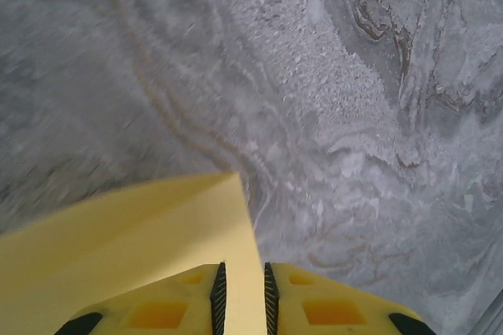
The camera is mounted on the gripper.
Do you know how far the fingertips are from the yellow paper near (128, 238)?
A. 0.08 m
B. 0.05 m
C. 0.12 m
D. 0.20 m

B.

